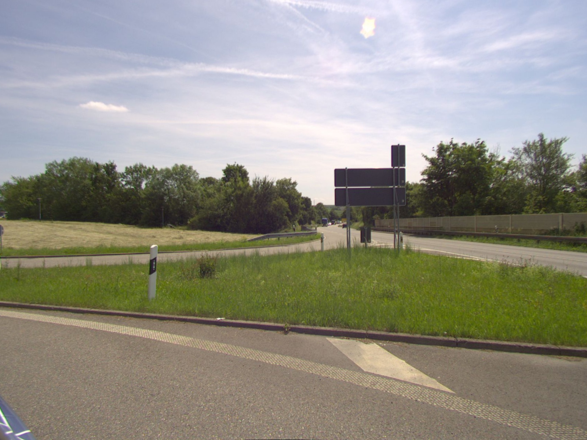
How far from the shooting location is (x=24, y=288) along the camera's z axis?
7.54 m

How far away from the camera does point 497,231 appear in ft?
101

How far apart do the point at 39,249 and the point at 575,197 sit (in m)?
40.6

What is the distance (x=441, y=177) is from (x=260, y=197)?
73.1 feet

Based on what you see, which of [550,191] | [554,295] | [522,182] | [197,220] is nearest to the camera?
[554,295]

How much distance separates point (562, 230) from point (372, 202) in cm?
1624

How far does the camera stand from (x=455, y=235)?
3566 cm

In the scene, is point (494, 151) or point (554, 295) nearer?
point (554, 295)

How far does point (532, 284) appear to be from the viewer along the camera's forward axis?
294 inches

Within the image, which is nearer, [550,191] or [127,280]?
[127,280]

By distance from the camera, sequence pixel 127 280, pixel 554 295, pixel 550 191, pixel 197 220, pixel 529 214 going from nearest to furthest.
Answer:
pixel 554 295 → pixel 127 280 → pixel 529 214 → pixel 550 191 → pixel 197 220

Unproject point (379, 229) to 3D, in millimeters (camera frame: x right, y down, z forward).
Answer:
(15057, 1676, 65138)

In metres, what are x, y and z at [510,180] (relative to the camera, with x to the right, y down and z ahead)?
(25.39, -4.51, 43.57)

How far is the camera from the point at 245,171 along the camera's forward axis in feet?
260

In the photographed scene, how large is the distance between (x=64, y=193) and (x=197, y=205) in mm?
27289

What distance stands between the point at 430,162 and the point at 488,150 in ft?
21.3

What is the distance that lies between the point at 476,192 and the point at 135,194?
51.8 metres

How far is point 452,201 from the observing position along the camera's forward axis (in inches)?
1774

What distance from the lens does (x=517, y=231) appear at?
28055 mm

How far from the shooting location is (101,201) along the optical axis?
63.8 metres

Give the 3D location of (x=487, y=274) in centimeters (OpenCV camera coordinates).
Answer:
(450, 124, 867)

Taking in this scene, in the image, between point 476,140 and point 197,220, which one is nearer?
point 476,140

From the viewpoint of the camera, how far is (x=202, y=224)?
51.4m
